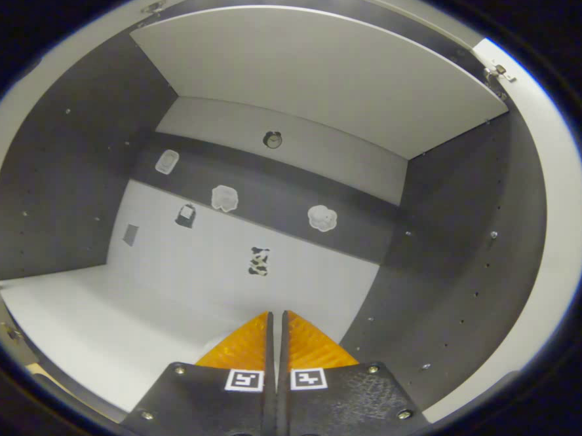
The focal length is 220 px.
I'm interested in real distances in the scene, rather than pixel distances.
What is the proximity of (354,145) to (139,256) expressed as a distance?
46.9 centimetres

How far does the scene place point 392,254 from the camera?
1.018ft

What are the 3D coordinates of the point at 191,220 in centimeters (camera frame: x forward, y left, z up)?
(32.7, 16.9, -0.3)

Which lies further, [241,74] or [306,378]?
[241,74]

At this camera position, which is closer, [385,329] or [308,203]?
[385,329]

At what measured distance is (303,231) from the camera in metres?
0.337

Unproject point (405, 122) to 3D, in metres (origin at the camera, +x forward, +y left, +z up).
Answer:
(0.261, -0.181, 0.169)

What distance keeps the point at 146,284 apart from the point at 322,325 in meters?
0.346

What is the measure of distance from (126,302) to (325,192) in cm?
47.3

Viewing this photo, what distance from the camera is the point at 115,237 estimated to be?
12.27 inches

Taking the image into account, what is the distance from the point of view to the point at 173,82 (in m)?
0.278

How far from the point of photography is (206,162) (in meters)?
0.331

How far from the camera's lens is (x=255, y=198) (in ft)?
1.098

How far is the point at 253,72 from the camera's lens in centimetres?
24.3

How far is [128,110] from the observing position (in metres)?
0.227

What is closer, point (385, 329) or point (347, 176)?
point (385, 329)

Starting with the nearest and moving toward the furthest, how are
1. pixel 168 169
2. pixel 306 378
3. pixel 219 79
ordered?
1. pixel 306 378
2. pixel 219 79
3. pixel 168 169

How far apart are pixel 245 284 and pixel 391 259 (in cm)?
24.8

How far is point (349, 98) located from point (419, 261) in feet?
0.915

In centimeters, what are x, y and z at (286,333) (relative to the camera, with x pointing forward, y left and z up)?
(11.2, 0.2, -8.1)

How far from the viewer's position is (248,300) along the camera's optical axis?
328 mm

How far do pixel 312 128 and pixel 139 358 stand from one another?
26.26 inches

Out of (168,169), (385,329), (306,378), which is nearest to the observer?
(306,378)
